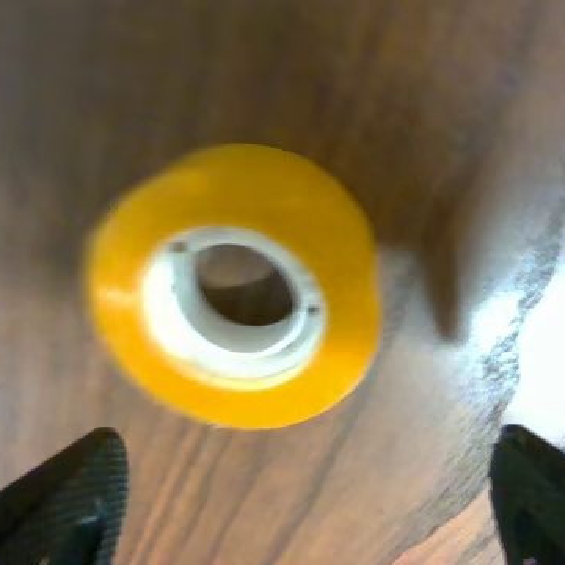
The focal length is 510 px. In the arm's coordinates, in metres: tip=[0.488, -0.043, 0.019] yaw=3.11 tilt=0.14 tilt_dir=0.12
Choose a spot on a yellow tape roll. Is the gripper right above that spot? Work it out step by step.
Yellow tape roll: at (250, 377)
Where the gripper would land: (310, 426)
Offset right in the picture ≈ -0.012 m
Offset up in the picture ≈ 0.010 m
Picture right, in the arm's axes = (cos(yaw), sin(yaw)) = (cos(3.11), sin(3.11)) = (-1.000, 0.032)
Picture up, in the arm's axes = (-sin(yaw), cos(yaw)) = (-0.032, -1.000)
Move = offset right × picture right + offset up × picture up = -0.012 × (-1.000, 0.032) + 0.010 × (-0.032, -1.000) = (0.012, -0.010) m
Target = tip + move = (0.488, -0.043) + (0.012, -0.010) = (0.500, -0.053) m
Distance to move = √(0.012² + (-0.010)²) = 0.016 m
Lined up (within 0.02 m)? 0.016 < 0.02, so yes
